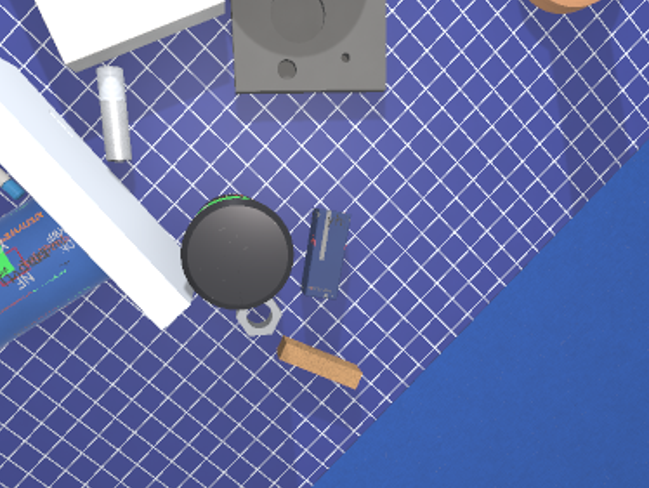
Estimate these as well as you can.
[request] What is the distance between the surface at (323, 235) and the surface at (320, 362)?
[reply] 10.4 centimetres.
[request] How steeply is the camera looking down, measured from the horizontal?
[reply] 77°.
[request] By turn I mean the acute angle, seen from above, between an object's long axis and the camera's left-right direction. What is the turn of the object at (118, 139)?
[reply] 88°.
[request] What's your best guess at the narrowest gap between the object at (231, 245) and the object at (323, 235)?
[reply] 2.8 centimetres.
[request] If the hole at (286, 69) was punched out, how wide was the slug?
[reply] 1.5 centimetres.
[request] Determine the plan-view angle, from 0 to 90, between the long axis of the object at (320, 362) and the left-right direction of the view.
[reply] 25°.
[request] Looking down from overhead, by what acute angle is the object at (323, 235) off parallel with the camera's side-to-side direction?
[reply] 81°.
